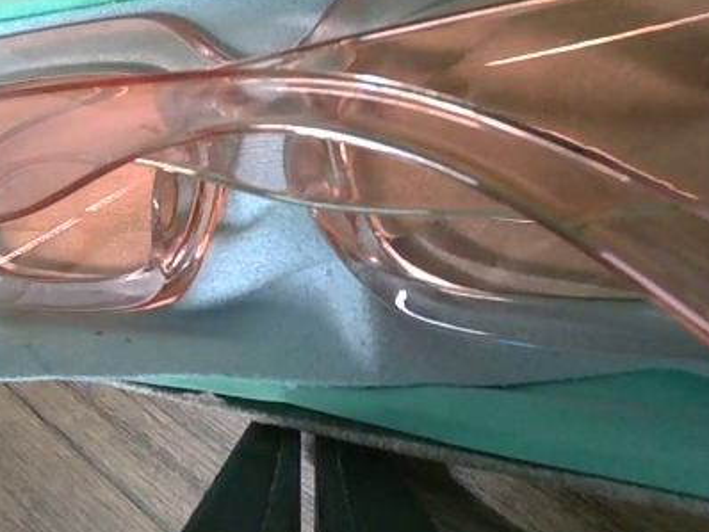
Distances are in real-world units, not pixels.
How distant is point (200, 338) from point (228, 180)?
0.83 inches

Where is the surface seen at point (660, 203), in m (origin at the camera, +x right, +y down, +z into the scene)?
(0.030, -0.006, 0.071)

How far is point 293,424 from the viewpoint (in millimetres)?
85

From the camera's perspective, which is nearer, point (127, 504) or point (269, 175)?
point (269, 175)

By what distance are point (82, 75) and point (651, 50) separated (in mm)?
77

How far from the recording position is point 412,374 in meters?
0.08

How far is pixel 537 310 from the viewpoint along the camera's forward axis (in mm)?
78

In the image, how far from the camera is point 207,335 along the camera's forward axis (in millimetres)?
90

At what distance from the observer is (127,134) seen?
9.3 cm

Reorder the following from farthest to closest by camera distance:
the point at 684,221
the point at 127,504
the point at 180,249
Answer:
the point at 127,504 → the point at 180,249 → the point at 684,221

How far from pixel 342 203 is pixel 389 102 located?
0.01 meters

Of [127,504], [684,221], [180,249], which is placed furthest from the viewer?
[127,504]

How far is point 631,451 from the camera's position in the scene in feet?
0.25

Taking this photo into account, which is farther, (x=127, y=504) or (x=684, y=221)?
(x=127, y=504)

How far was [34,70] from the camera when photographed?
0.10 m

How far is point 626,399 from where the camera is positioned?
0.08 meters

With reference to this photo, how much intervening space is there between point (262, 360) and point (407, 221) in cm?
2.4

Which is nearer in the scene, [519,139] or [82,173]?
[519,139]

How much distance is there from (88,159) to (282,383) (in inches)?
1.68

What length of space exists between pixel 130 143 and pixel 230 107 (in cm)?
1.6

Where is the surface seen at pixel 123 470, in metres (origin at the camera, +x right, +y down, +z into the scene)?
(-0.040, 0.036, 0.121)

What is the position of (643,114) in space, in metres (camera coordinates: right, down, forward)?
(0.029, -0.015, 0.072)

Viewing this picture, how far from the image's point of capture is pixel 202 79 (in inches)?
3.53
